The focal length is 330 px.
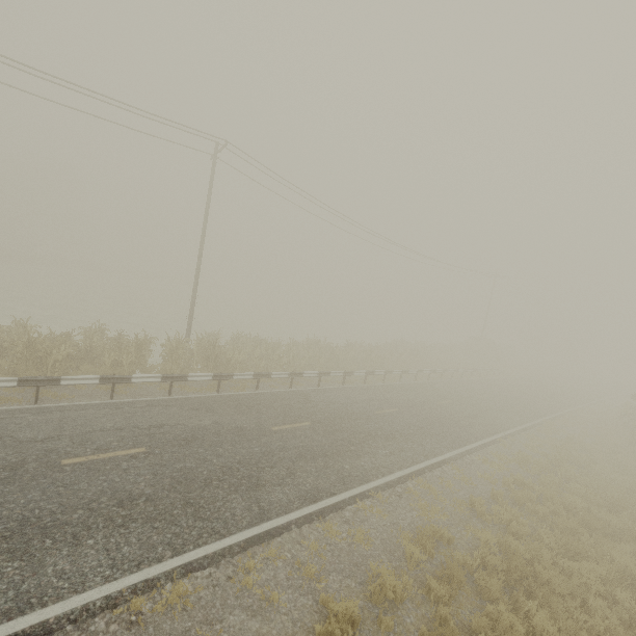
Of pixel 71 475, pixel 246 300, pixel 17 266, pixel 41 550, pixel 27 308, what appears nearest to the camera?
pixel 41 550

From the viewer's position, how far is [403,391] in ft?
67.7

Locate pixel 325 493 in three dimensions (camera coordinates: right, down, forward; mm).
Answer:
(198, 4620, 8636)

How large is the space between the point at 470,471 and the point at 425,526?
545cm

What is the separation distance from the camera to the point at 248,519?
7.11 metres

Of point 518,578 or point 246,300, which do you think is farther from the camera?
point 246,300

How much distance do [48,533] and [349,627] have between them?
17.3 feet

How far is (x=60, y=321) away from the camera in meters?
23.0

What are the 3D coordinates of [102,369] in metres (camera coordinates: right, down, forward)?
(-8.50, 2.07, 12.95)

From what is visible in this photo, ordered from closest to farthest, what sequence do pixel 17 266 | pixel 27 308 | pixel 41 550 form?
pixel 41 550 → pixel 27 308 → pixel 17 266

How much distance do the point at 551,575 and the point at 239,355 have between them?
44.7 ft

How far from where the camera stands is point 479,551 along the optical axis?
7.68m

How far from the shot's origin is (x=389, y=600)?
6.10 m

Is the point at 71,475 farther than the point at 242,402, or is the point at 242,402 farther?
the point at 242,402

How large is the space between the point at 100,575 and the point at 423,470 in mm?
9333

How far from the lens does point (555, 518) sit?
372 inches

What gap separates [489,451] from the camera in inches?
566

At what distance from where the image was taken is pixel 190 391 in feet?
45.6

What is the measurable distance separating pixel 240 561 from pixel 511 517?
7.60 metres

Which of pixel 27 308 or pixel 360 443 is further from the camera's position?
pixel 27 308

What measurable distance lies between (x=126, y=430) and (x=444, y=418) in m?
14.2

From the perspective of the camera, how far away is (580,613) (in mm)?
6766
